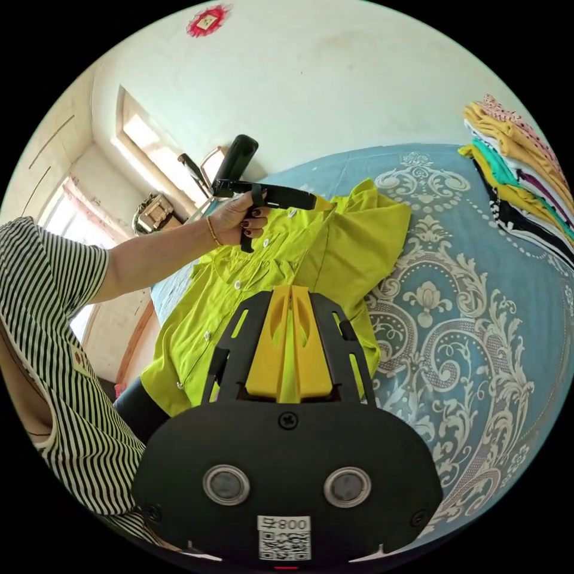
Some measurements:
The camera is separated from point x=171, y=381 by 0.364 metres.
Seen from the camera, point x=180, y=347 lies further off than point x=405, y=318 by about 0.226 metres.
From the lens, point x=344, y=199 is about 0.397 metres away.
Along the camera's viewing axis, point x=147, y=325 is 2.859 metres out.
Comparing how far point x=397, y=231 and point x=155, y=357 are from the camera, the farther is point x=155, y=357.
